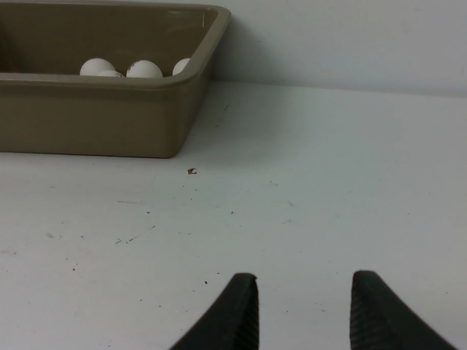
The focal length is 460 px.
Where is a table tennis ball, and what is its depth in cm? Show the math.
Pixel: (144, 68)
Endpoints: (128, 69), (159, 69)
Apparent span = 159 - 128 = 31 px
Actual span: about 3.4 cm
Depth = focal length * actual span / apparent span = 460 * 3.4 / 31 = 50.5 cm
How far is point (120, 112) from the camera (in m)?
0.391
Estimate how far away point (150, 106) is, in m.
0.383
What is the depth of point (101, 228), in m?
0.360
